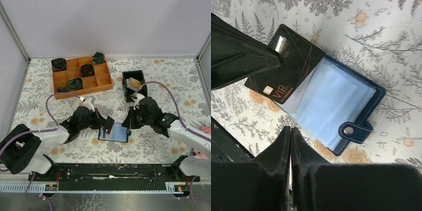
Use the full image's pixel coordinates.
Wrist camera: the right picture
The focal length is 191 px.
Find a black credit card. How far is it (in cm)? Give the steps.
Location: (292, 66)
Edges: (265, 96), (304, 38)
Size in the image = √((304 − 265)² + (96 − 38)²) = 70 px
Actual size ≈ 7.8 cm
Distance = focal length × actual size ÷ size in the image = 191 × 7.8 ÷ 70 = 21.3 cm
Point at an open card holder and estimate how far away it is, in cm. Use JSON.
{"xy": [341, 105], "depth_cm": 23.5}
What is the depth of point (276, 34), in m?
0.187
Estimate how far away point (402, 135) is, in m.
0.208
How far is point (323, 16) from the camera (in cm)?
24.3
